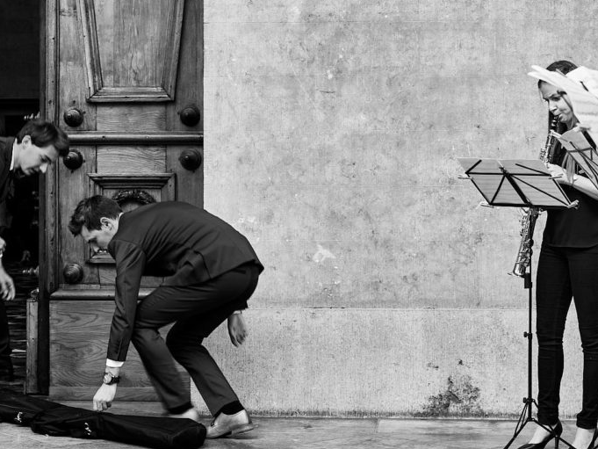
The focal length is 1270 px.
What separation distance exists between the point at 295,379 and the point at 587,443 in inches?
68.9

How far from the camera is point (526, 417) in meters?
6.55

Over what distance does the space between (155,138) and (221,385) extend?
1700 millimetres

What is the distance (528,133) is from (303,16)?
4.57 feet

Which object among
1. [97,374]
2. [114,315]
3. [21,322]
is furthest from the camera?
[21,322]

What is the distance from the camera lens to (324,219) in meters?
7.06

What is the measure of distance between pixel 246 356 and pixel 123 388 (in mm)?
840

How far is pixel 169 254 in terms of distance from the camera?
20.8 feet

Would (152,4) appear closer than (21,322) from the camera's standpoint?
Yes

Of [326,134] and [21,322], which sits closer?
[326,134]

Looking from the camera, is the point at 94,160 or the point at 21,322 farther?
the point at 21,322

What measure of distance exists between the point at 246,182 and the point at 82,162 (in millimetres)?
1096

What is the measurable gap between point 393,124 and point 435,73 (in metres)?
0.36

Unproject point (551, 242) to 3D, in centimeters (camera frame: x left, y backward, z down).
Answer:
(-118, -595, 8)

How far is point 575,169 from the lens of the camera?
18.8 ft

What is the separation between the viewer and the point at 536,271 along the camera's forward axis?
6.95 meters

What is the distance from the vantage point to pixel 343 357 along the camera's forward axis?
7.00m

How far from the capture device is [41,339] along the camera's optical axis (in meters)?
7.52

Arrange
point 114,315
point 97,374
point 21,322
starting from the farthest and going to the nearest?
1. point 21,322
2. point 97,374
3. point 114,315

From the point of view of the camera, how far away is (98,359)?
735 cm

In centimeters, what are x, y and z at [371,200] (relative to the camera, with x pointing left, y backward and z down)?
(-40, -704, -13)

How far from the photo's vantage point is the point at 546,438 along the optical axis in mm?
6023

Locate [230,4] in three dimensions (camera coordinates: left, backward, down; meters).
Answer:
(0.38, -7.02, -1.21)
